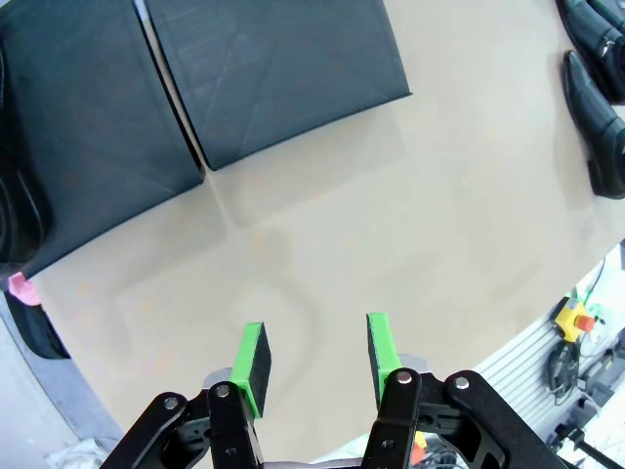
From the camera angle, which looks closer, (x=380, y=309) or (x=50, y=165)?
(x=50, y=165)

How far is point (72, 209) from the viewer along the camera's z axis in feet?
0.882

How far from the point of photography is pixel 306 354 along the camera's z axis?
1.348ft

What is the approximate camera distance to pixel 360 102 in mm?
322

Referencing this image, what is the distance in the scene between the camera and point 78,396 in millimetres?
1195

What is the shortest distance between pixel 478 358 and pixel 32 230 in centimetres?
57.3

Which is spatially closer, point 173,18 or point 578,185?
point 173,18

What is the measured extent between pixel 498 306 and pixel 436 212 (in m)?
0.187

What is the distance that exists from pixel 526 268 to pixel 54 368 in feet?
5.482

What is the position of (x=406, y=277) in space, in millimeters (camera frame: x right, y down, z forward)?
(115, 45, 429)

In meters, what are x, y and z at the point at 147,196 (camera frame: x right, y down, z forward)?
(-0.147, -0.039, 0.289)

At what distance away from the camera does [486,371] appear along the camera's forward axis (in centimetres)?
65.9

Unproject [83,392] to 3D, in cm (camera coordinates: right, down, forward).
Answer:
(-99.5, 65.4, 119.9)

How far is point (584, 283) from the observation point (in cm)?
69.3

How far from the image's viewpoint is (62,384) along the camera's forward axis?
3.844 feet

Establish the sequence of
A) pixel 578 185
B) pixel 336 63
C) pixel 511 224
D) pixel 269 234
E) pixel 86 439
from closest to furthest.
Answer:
1. pixel 336 63
2. pixel 269 234
3. pixel 511 224
4. pixel 578 185
5. pixel 86 439

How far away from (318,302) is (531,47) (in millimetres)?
521

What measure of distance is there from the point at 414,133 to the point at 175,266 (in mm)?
317

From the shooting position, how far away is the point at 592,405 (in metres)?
0.727

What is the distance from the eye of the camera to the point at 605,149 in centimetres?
43.2

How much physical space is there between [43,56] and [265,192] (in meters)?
0.269

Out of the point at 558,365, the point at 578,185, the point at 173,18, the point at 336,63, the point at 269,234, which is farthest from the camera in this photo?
the point at 558,365

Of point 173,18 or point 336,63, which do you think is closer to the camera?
point 173,18
